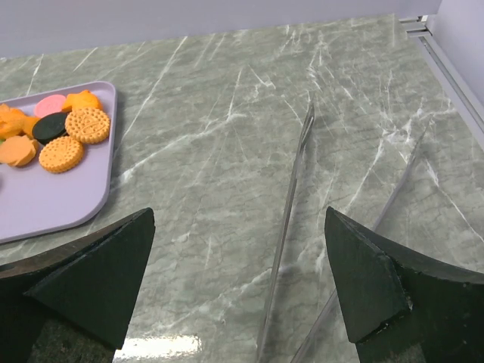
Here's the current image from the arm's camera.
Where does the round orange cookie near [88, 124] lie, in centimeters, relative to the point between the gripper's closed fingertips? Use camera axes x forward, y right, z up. [19.3, -17.9, 8.3]
